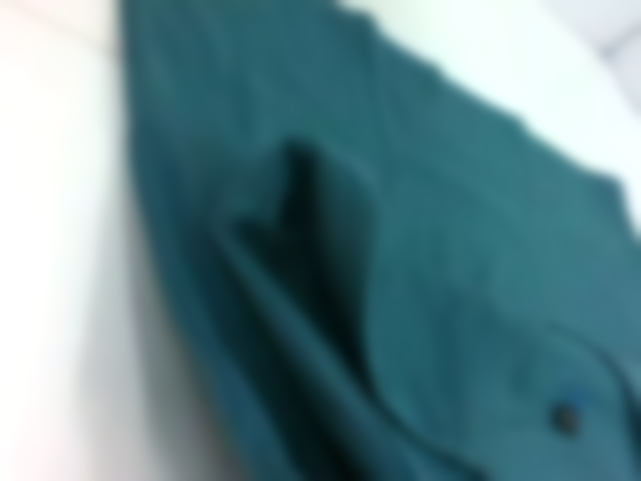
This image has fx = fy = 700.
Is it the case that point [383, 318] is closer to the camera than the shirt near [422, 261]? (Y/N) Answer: Y
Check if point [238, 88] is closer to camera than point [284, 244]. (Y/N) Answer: N
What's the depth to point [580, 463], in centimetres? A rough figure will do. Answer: 36
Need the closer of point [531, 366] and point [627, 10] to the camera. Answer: point [531, 366]
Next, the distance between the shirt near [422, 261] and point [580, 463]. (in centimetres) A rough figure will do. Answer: 13
